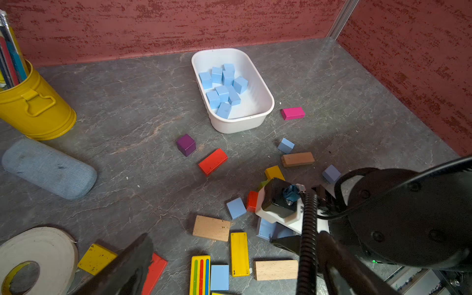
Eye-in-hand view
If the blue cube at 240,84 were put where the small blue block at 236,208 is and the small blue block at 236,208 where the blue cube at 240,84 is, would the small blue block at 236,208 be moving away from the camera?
yes
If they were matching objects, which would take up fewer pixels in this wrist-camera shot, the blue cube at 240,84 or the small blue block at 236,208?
the blue cube
